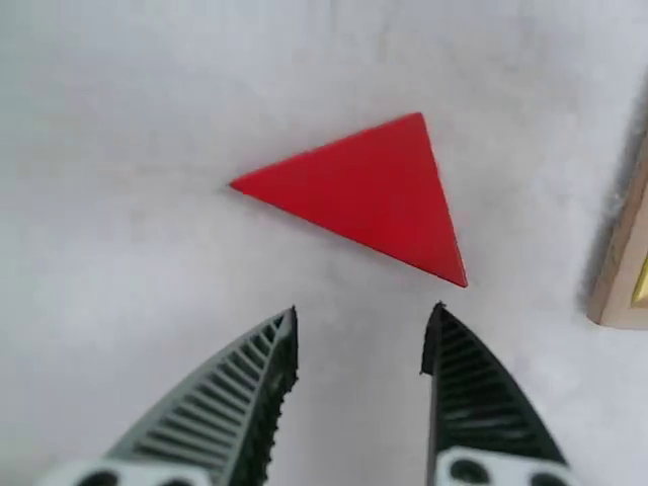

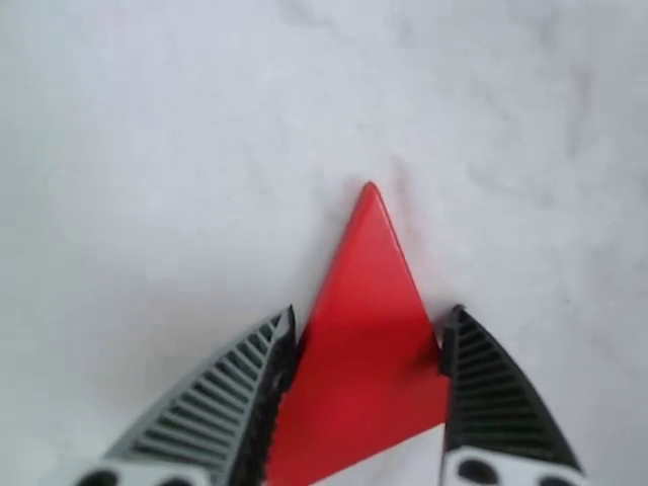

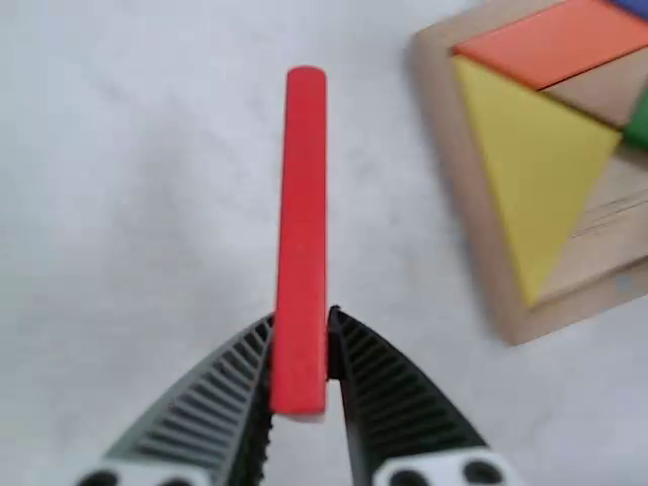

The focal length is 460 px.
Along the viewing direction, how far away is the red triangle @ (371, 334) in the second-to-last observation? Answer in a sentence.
The red triangle @ (371, 334) in the second-to-last observation lies at roughly 11.4 centimetres from the camera.
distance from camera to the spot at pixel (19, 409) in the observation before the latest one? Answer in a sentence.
The picture puts the spot at pixel (19, 409) in the observation before the latest one at a depth of 13.7 centimetres.
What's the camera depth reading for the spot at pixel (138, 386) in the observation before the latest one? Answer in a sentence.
As far as I can tell, the spot at pixel (138, 386) in the observation before the latest one is 13.1 centimetres from the camera.
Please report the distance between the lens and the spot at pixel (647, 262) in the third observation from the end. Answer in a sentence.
In camera coordinates, the spot at pixel (647, 262) in the third observation from the end has a depth of 16.7 centimetres.
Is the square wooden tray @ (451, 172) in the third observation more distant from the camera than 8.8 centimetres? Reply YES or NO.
YES.
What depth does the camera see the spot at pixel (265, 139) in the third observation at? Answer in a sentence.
The spot at pixel (265, 139) in the third observation sits 16.6 centimetres from the camera.
